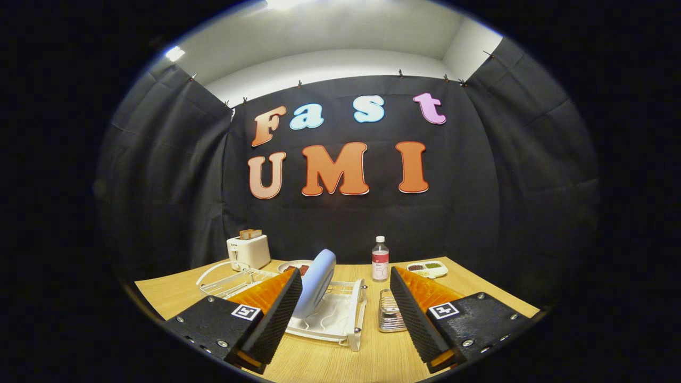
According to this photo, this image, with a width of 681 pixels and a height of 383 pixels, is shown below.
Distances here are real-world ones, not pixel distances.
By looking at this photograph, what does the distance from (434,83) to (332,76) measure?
2.612 ft

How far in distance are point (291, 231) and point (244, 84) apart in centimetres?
172.9

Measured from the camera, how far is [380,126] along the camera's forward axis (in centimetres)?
89.7

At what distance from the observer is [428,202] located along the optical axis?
81.2 centimetres

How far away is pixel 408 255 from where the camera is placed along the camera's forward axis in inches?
31.28

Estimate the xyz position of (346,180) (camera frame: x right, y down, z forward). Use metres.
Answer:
(0.001, -0.105, 0.884)

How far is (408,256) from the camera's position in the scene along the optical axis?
2.606 feet

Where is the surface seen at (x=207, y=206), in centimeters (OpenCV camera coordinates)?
(-87.7, 5.5, 84.4)

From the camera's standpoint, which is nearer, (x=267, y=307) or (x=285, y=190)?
(x=267, y=307)

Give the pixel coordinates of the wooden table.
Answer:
(372,356)

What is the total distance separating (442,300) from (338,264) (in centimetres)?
75.0

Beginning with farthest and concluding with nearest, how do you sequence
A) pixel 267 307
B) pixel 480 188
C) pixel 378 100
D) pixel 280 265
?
1. pixel 378 100
2. pixel 480 188
3. pixel 280 265
4. pixel 267 307

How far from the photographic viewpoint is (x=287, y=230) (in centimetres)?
90.3

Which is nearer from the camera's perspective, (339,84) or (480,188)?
(480,188)

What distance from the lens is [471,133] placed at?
80.2cm

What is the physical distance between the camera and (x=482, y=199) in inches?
29.63

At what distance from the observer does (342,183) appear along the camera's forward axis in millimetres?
886

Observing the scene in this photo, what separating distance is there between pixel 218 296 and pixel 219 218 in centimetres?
73.9
